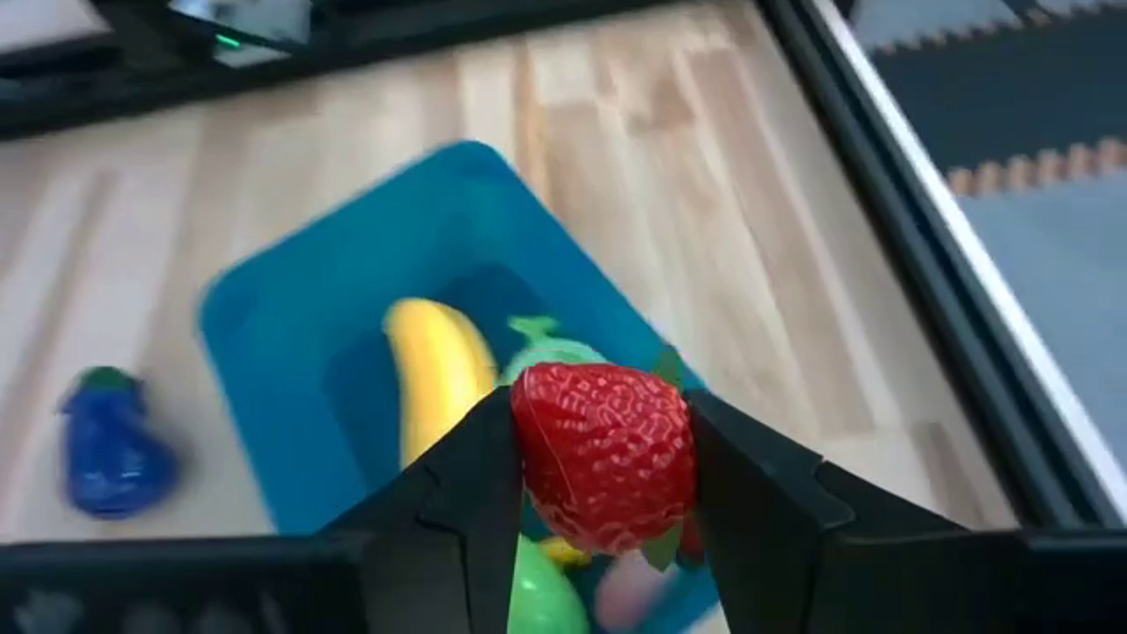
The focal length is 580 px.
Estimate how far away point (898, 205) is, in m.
0.247
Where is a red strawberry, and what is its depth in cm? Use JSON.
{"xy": [604, 453], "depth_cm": 9.0}
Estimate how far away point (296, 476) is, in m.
0.193
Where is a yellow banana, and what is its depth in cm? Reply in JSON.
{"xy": [434, 377], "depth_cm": 22.0}
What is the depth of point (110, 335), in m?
0.290
